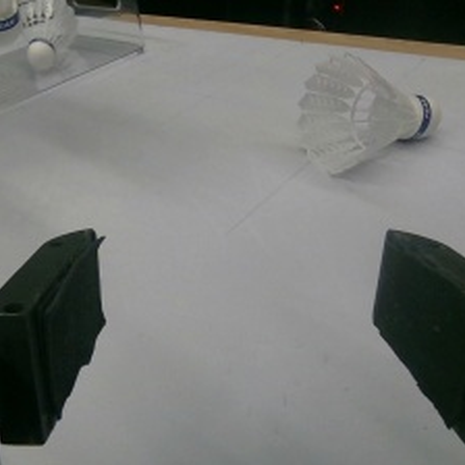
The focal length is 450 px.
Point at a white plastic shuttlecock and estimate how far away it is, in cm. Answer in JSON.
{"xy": [360, 115], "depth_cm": 25.5}
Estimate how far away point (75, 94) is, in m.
0.394
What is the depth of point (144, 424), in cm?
15.0
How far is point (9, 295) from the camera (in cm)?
7.7
